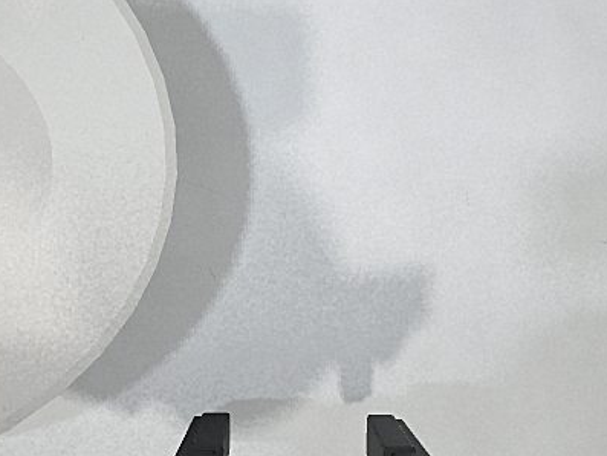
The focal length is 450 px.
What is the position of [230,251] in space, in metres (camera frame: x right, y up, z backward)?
(-0.025, -0.008, -0.154)

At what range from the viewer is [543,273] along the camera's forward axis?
0.21 metres

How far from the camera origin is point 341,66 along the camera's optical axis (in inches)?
6.69

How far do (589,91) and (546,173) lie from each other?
0.05 m

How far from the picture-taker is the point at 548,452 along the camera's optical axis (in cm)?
21.3

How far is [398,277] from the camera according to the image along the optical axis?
0.18 meters

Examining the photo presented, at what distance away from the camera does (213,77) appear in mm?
150

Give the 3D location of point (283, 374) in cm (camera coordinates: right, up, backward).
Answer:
(-0.8, -5.1, -16.2)

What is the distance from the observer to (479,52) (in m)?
0.20

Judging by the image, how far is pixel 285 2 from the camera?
16.0 cm

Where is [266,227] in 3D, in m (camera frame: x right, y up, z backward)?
(-0.013, 0.000, -0.159)

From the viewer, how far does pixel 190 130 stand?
0.484 feet

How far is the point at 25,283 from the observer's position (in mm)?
122
